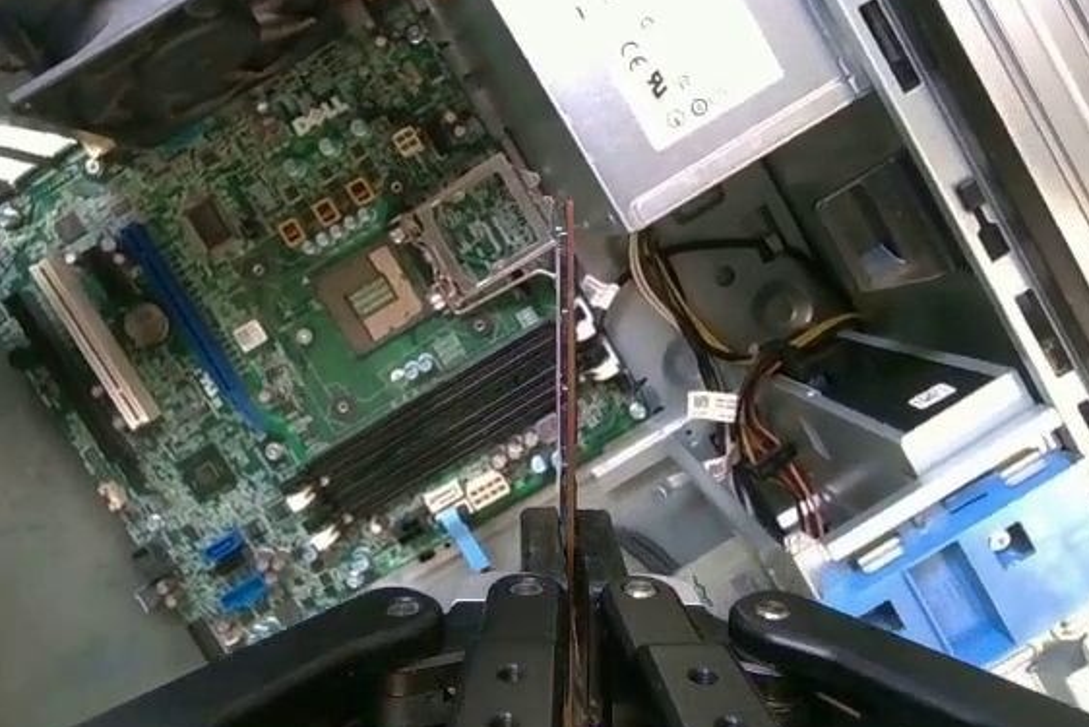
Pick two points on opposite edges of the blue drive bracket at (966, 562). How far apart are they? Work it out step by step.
True size: about 4.4 cm
Opposite edges: (934, 506), (1015, 648)
Size in pixels = sqrt((1015 - 934)^2 + (648 - 506)^2) = 163 px
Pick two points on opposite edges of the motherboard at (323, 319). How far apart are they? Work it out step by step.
True size: about 24.8 cm
Opposite edges: (80, 456), (541, 197)
Size in pixels = sqrt((541 - 80)^2 + (456 - 197)^2) = 529 px
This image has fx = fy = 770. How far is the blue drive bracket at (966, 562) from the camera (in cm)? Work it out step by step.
Depth = focal length * true size / size in pixels = 770 * 4.4 / 163 = 20.8 cm
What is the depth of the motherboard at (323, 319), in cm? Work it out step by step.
Depth = focal length * true size / size in pixels = 770 * 24.8 / 529 = 36.1 cm
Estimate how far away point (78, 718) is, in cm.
28.4
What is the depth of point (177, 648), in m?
0.35
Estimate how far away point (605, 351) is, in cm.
34.6
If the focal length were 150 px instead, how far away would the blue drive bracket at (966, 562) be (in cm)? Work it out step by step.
Depth = focal length * true size / size in pixels = 150 * 4.4 / 163 = 4.0 cm
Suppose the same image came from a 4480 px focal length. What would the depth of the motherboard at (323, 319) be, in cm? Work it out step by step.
Depth = focal length * true size / size in pixels = 4480 * 24.8 / 529 = 210.0 cm
